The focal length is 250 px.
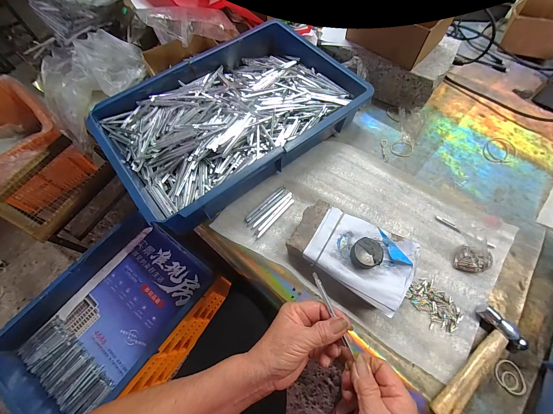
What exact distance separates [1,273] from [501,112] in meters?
1.505

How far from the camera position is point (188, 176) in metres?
0.419

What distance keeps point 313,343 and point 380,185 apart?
280 mm

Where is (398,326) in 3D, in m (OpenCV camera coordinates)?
(0.168, 0.165, 0.343)

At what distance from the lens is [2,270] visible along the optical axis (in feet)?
2.842

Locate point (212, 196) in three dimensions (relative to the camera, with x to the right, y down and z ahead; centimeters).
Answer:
(-9.1, -1.5, 35.1)

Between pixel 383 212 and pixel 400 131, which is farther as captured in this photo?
pixel 400 131

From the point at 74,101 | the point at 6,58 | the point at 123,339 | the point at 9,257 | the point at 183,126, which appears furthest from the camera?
the point at 6,58

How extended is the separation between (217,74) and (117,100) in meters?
0.184

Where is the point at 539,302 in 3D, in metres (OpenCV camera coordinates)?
(0.367, 0.134, 0.348)

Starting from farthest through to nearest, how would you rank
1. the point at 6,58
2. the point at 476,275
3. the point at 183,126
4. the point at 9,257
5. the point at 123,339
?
the point at 6,58 → the point at 9,257 → the point at 123,339 → the point at 183,126 → the point at 476,275

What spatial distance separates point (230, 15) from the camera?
1.789 ft

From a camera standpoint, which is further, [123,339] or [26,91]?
[26,91]

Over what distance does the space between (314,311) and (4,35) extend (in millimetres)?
1887

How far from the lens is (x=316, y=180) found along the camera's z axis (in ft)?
1.398

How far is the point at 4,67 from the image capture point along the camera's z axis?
1.130 m

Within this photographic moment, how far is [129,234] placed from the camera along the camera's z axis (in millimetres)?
650

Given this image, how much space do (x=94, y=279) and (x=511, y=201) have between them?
2.924ft

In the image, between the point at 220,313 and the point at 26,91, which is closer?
the point at 220,313

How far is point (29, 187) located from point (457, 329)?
122.0 cm

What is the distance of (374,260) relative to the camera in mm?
321

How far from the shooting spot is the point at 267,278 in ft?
1.258

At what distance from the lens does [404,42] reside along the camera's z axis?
1.358 feet
